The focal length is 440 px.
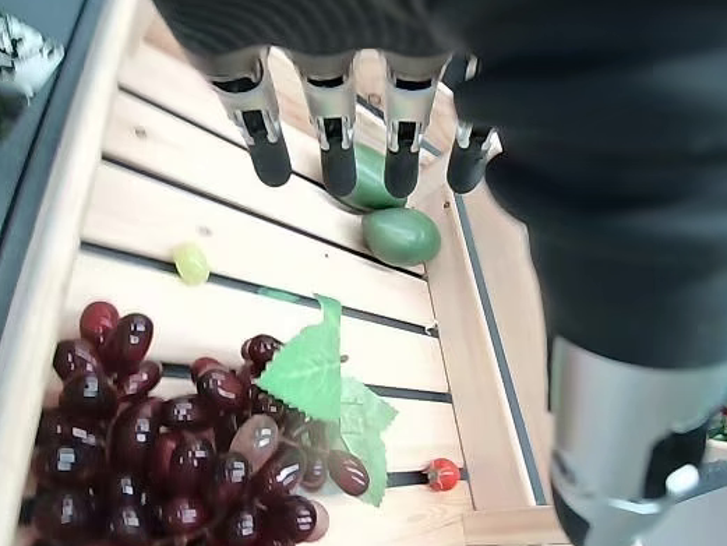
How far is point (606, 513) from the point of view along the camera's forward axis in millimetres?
80

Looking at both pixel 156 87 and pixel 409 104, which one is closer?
pixel 409 104

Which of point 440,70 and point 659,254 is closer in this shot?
point 659,254

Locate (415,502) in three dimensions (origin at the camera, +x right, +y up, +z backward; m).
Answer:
(0.038, -0.169, -0.306)

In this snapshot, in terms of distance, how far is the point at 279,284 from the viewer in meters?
0.330

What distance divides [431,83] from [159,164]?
0.243m

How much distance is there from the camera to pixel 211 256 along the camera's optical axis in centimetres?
30.7

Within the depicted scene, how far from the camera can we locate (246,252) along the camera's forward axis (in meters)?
0.328

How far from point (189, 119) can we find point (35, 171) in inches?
4.80

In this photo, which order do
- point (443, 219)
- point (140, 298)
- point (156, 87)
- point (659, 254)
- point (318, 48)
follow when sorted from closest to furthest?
1. point (659, 254)
2. point (318, 48)
3. point (140, 298)
4. point (156, 87)
5. point (443, 219)

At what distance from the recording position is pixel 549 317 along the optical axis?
0.074m

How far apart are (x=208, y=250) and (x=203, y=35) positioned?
0.236 m

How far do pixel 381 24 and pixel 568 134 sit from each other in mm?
38

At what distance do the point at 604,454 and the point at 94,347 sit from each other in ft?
0.752

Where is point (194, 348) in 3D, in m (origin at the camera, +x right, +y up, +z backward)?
(-0.099, -0.045, -0.263)

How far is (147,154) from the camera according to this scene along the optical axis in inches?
12.62

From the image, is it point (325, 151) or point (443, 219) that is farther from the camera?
point (443, 219)

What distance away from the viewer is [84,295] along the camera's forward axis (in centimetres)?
24.6

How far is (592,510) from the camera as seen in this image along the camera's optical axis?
0.081m

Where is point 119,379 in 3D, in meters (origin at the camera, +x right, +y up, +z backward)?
(-0.117, -0.052, -0.216)

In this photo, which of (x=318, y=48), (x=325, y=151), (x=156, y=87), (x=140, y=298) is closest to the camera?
(x=318, y=48)

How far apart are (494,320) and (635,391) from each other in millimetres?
331

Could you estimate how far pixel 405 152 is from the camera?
0.173 meters
